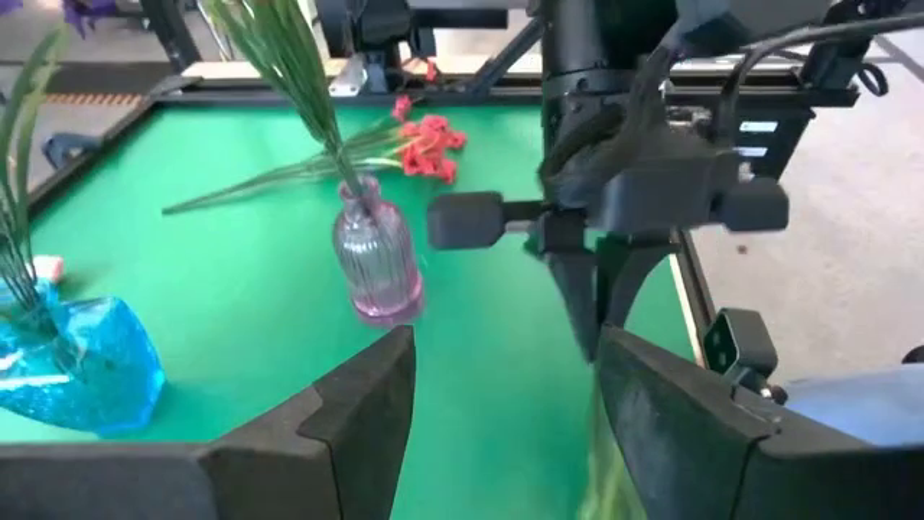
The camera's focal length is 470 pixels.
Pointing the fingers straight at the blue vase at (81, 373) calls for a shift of 25.3 centimeters left and 10.8 centimeters down.
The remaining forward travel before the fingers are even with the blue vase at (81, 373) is 15.3 centimeters.
